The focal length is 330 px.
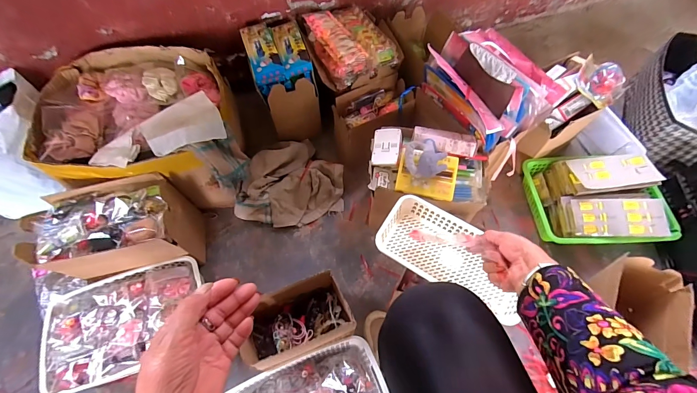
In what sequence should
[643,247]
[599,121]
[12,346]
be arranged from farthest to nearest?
[599,121], [643,247], [12,346]

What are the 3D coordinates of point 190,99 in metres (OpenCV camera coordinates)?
(-0.325, -0.199, 0.675)

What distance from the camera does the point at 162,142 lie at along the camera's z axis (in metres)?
0.626

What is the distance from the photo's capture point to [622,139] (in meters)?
0.931

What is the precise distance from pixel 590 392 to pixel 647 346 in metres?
0.067

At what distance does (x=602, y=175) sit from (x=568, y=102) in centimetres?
19.6

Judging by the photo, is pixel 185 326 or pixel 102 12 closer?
pixel 185 326

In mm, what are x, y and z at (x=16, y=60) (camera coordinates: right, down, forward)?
(-751, -307, 742)

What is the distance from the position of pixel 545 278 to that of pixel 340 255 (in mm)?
492

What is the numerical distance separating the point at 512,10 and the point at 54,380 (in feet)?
5.543

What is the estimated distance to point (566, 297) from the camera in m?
0.371

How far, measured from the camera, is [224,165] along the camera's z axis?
0.705 m

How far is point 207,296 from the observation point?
305 mm

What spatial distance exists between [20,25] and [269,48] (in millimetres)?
511

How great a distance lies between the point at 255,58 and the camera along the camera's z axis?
2.584 ft

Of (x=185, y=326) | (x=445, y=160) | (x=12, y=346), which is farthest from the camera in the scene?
(x=12, y=346)

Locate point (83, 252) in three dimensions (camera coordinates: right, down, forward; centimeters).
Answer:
(-48.7, 10.2, 60.4)

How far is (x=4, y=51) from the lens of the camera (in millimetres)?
716

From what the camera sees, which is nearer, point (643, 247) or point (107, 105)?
point (107, 105)

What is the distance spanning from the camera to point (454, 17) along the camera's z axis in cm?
116.2

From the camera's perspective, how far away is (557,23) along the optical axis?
1.391 metres

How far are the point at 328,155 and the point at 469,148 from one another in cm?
45.6

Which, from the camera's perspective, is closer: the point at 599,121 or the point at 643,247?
the point at 643,247
